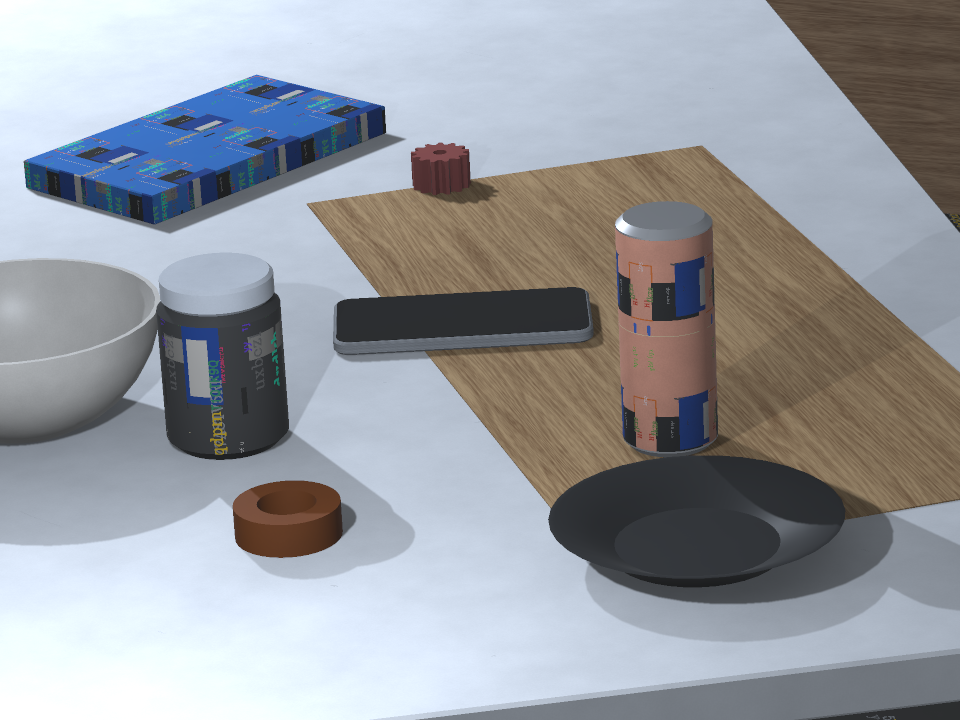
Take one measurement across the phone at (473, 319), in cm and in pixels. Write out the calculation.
Physical size ≈ 15.4 cm
Edges: (333, 327), (591, 314)
Size in pixels = √((591 - 333)² + (327 - 314)²) = 258 px
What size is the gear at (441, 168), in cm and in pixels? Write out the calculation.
Physical size ≈ 3.7 cm
Edges: (412, 170), (469, 167)
Size in pixels = √((469 - 412)² + (170 - 167)²) = 57 px
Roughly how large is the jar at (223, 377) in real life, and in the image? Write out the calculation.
Physical size ≈ 11.6 cm
Edges: (214, 253), (229, 458)
Size in pixels = √((229 - 214)² + (458 - 253)²) = 206 px
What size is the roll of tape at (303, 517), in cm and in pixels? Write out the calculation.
Physical size ≈ 5.7 cm
Edges: (234, 523), (341, 515)
Size in pixels = √((341 - 234)² + (523 - 515)²) = 107 px
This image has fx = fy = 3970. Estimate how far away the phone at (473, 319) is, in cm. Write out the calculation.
Distance = focal length × physical size / size in pixels = 3970 × 15.4 / 258 = 237.0 cm
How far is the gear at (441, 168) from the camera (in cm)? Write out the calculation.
Distance = focal length × physical size / size in pixels = 3970 × 3.7 / 57 = 257.7 cm
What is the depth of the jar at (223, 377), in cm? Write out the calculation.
Distance = focal length × physical size / size in pixels = 3970 × 11.6 / 206 = 223.6 cm
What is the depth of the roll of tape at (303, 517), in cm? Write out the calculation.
Distance = focal length × physical size / size in pixels = 3970 × 5.7 / 107 = 211.5 cm
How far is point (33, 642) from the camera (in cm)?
201.5
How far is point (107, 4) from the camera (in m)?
3.044
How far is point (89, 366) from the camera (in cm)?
220.5
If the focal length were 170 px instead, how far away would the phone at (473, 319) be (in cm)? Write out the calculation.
Distance = focal length × physical size / size in pixels = 170 × 15.4 / 258 = 10.1 cm
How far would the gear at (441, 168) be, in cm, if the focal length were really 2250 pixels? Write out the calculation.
Distance = focal length × physical size / size in pixels = 2250 × 3.7 / 57 = 146.1 cm
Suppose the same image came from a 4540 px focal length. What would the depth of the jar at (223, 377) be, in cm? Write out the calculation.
Distance = focal length × physical size / size in pixels = 4540 × 11.6 / 206 = 255.7 cm
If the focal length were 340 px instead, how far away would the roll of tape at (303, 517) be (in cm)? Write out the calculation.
Distance = focal length × physical size / size in pixels = 340 × 5.7 / 107 = 18.1 cm
